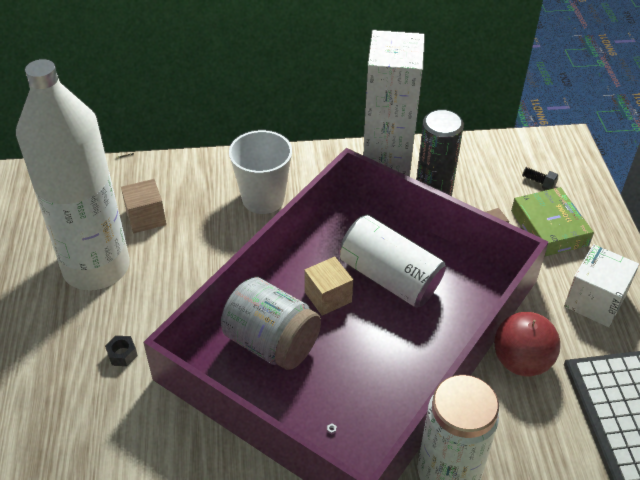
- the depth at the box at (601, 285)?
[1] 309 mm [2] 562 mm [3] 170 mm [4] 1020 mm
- [4]
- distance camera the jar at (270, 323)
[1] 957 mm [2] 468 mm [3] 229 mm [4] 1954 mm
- [1]
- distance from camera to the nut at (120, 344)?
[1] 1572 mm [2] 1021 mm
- [2]
